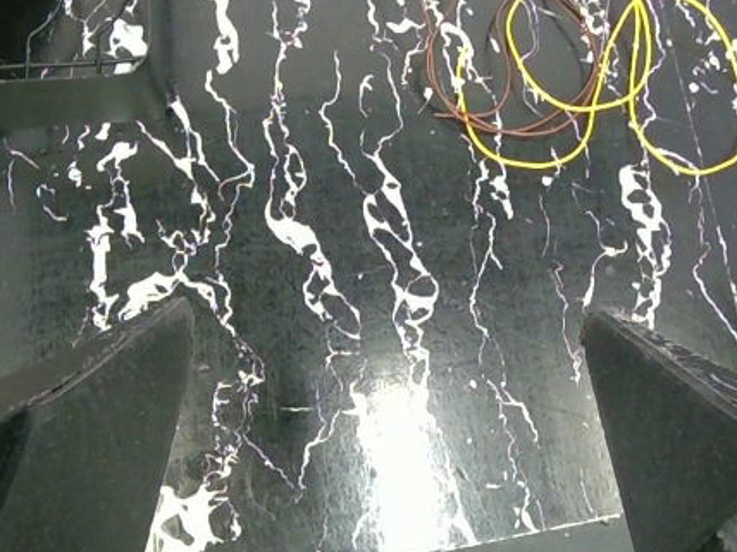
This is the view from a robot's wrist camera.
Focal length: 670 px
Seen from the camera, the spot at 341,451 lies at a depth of 13.9 in.
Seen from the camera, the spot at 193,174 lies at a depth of 14.6 in.
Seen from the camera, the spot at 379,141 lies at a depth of 15.4 in.
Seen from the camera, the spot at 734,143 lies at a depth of 17.1 in.
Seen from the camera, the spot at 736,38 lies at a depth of 17.8 in.
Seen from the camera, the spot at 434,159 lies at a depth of 15.6 in.
